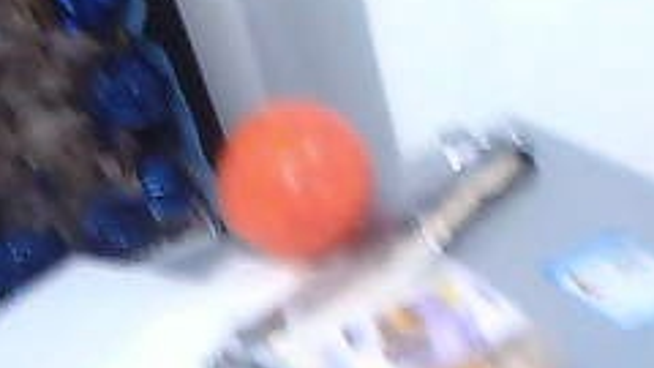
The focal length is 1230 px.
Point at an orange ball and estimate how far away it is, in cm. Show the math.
Position in the image: (292, 167)
Edges: (295, 102), (295, 257)
Size in the image = 257 - 102 = 155 px
Actual size ≈ 7.5 cm
Depth = focal length * actual size / size in the image = 1230 * 7.5 / 155 = 59.5 cm
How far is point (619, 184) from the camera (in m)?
0.626
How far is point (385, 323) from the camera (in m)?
0.431
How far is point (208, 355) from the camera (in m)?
0.546
